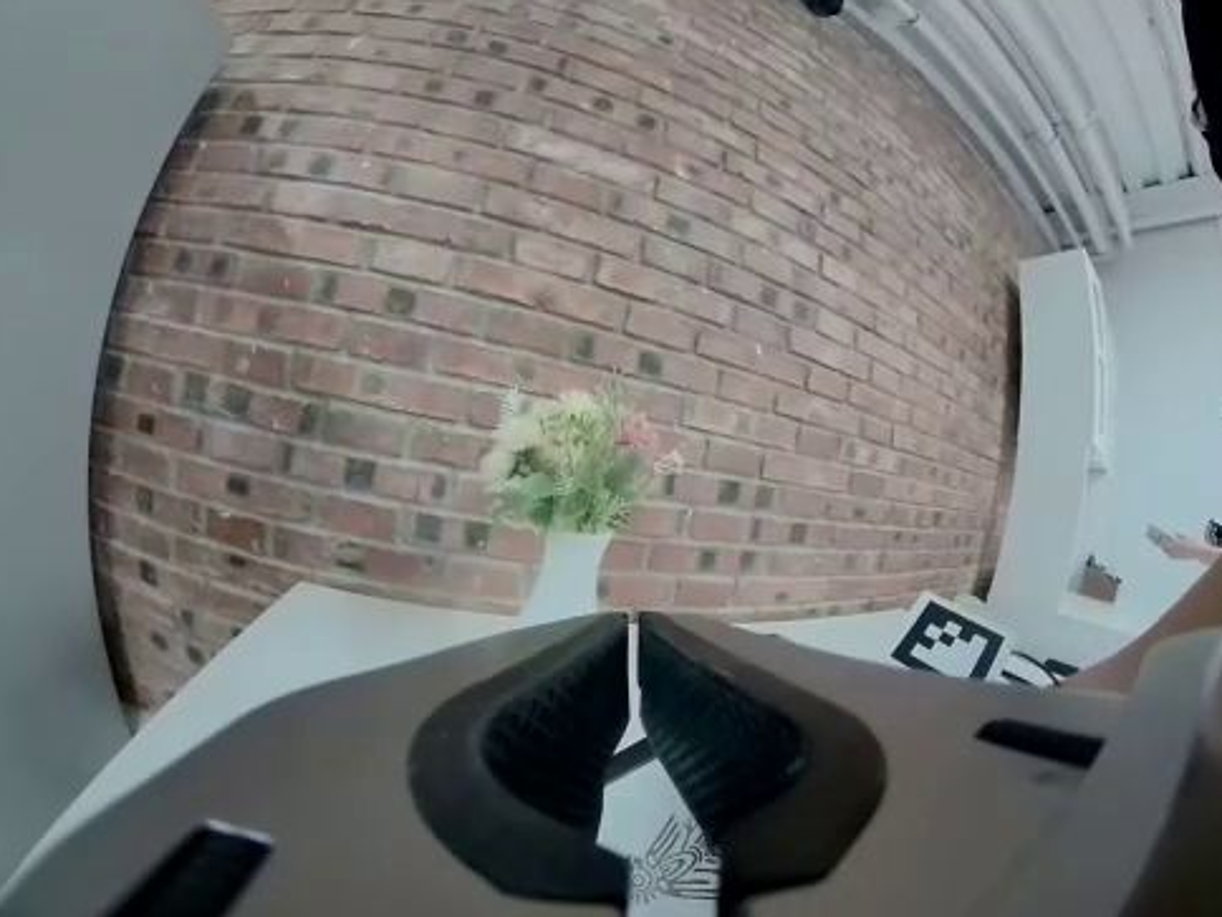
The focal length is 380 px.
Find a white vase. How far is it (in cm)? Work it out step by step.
Position in the image: (564, 594)
Endpoints: (538, 573), (598, 584)
Span in the image = sqrt((598 - 538)^2 + (584 - 573)^2) = 61 px
Real span: about 5.3 cm
Distance from the camera = focal length * real span / span in the image = 380 * 5.3 / 61 = 33.0 cm
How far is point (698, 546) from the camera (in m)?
0.64
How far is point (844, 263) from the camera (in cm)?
74.0
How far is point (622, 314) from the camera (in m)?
0.57
